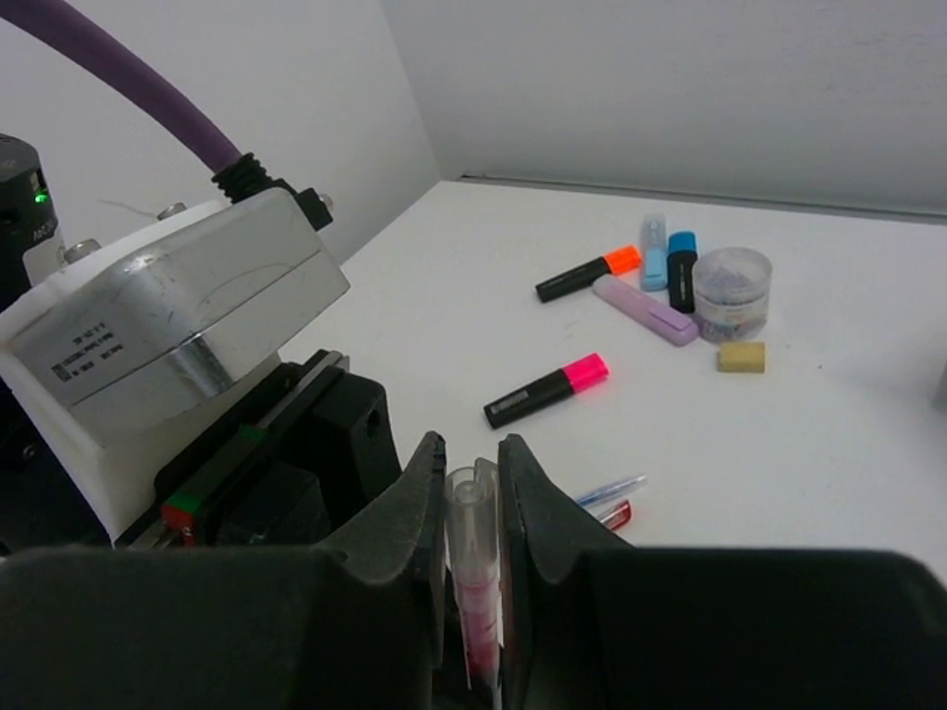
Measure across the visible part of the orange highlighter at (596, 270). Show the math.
Real size ≈ 10.6 cm
Endpoints: (537, 294), (638, 254)
Apparent size = √((638 − 537)² + (294 − 254)²) = 109 px
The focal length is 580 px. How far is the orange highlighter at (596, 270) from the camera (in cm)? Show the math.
Depth = focal length × real size ÷ apparent size = 580 × 10.6 ÷ 109 = 56.4 cm
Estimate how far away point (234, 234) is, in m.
0.094
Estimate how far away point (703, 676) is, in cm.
3.0
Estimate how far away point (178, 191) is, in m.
0.667
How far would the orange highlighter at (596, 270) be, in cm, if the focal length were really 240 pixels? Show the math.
Depth = focal length × real size ÷ apparent size = 240 × 10.6 ÷ 109 = 23.3 cm
